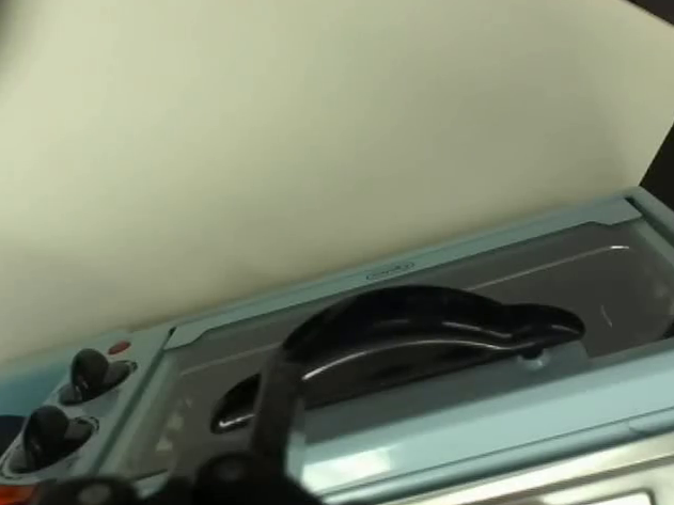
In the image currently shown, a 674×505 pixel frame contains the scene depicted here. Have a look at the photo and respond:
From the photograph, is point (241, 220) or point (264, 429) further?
point (241, 220)

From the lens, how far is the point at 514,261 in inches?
14.37

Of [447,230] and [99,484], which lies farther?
[447,230]

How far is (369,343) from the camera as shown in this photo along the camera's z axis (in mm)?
276

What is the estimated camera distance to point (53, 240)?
45.6 cm

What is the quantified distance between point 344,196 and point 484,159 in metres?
0.079

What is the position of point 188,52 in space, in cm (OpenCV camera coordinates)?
(-7.7, -10.4, 41.7)

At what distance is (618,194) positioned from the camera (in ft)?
1.301

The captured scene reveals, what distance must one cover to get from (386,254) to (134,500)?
34.5cm

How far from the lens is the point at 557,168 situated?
0.427m

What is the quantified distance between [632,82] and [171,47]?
0.241 meters

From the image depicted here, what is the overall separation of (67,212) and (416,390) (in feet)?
0.845

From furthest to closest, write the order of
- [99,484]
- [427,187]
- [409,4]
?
[427,187]
[409,4]
[99,484]

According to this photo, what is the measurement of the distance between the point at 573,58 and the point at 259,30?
0.163 m

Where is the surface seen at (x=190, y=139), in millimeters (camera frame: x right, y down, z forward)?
(-79, -61, 432)

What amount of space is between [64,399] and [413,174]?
8.46 inches

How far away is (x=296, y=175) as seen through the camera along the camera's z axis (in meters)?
0.436

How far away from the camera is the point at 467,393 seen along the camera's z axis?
269 millimetres

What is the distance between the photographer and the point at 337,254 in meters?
0.450

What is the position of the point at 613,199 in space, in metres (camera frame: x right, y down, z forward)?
(0.141, -0.027, 0.396)

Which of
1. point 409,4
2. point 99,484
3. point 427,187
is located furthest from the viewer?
point 427,187

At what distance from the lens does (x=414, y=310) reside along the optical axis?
276 millimetres

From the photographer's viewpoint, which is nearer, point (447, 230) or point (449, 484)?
point (449, 484)
